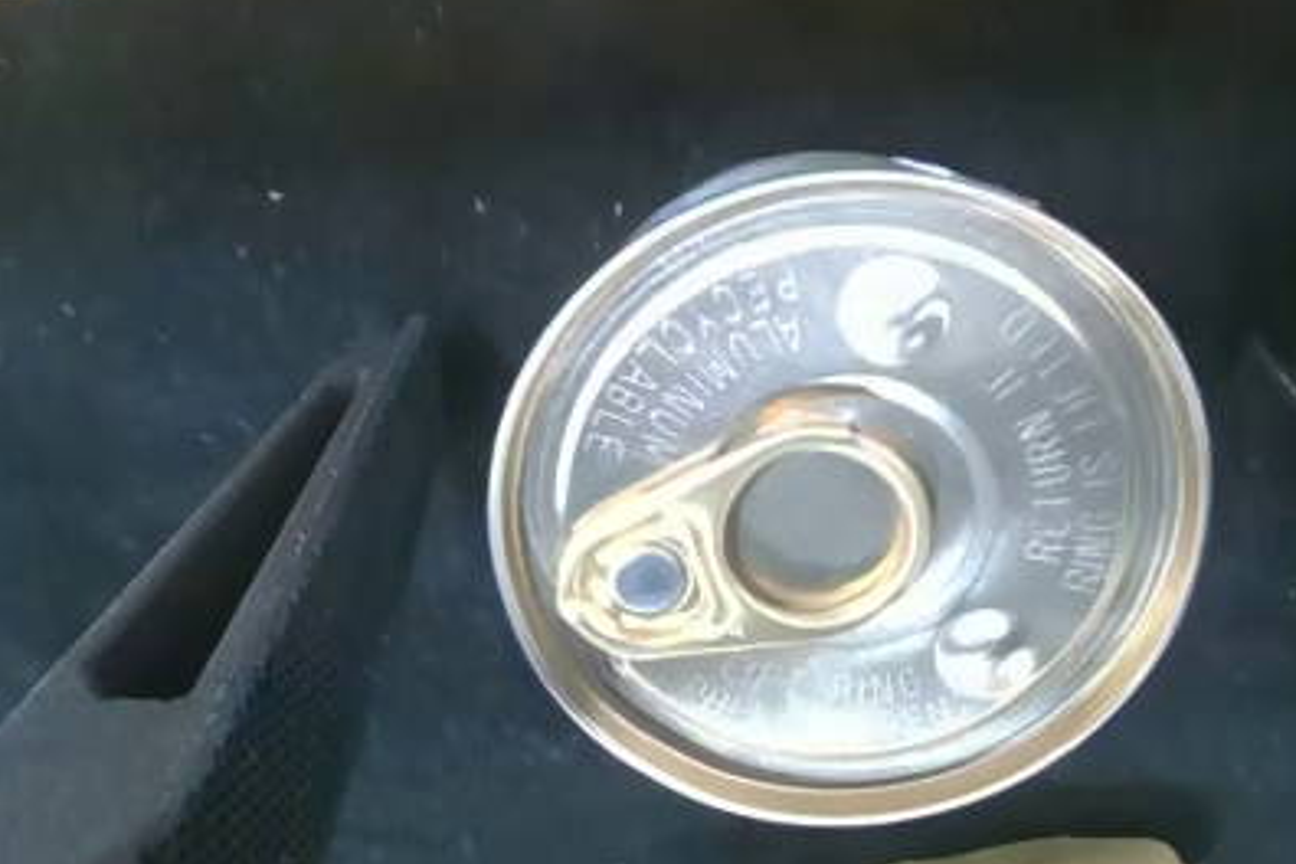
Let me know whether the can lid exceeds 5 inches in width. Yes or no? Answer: no
